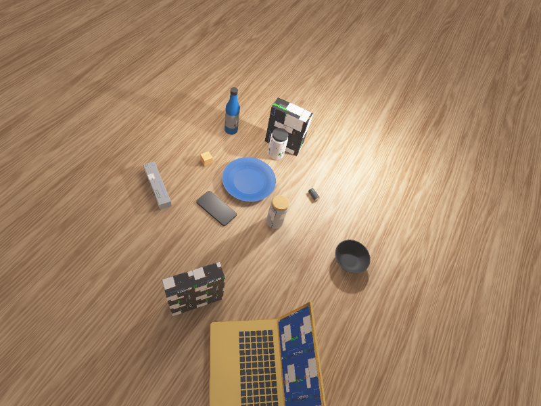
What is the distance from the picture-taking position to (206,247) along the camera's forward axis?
133.0 cm

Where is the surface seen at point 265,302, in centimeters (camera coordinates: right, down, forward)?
(-1.8, 34.5, 125.7)

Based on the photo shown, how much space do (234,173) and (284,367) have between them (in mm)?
765

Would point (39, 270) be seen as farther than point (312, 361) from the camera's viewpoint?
Yes

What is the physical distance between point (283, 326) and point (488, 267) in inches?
35.24

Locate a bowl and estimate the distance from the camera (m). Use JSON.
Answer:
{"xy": [352, 256], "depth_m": 1.393}

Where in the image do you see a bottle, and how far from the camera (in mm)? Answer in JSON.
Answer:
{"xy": [232, 113], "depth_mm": 1516}

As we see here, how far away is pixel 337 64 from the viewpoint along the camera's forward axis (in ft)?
6.551

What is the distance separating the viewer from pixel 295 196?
150.4 cm

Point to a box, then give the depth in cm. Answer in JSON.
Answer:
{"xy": [195, 288], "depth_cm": 104.0}

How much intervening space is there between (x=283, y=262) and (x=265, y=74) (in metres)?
1.030

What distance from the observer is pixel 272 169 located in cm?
156.0

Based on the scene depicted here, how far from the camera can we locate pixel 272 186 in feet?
4.885

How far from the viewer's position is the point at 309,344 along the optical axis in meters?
1.035

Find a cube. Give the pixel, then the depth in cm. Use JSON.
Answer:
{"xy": [206, 158], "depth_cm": 149.2}

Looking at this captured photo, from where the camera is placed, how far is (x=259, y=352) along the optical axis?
1157 millimetres

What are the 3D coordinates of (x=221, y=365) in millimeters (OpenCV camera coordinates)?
(-152, 501, 1124)

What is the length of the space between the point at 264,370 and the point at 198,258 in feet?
1.437

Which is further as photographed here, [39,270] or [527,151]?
[527,151]

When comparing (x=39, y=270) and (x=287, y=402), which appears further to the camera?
(x=39, y=270)

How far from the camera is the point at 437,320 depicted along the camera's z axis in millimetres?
1314
